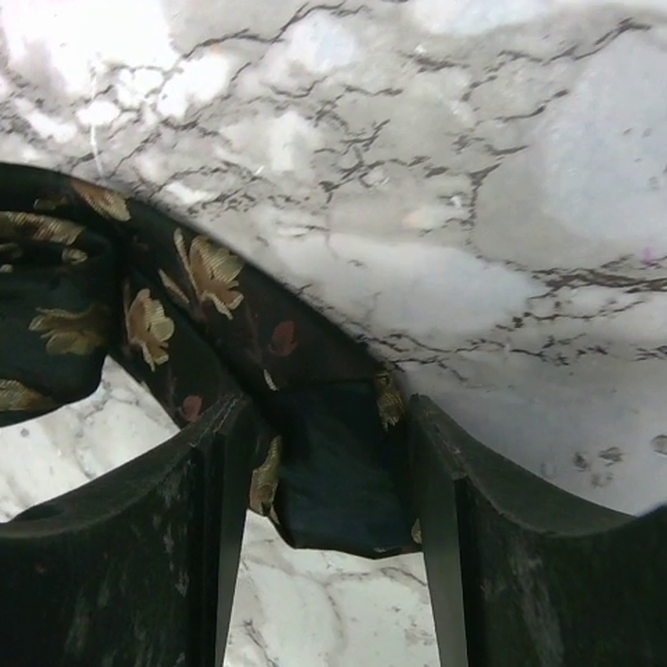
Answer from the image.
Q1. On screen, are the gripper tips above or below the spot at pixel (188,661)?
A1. Above

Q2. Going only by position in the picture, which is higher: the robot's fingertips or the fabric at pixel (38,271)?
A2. The fabric at pixel (38,271)

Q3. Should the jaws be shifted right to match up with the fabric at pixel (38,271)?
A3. No

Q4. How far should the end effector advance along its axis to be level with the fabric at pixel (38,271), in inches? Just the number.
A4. 1.6

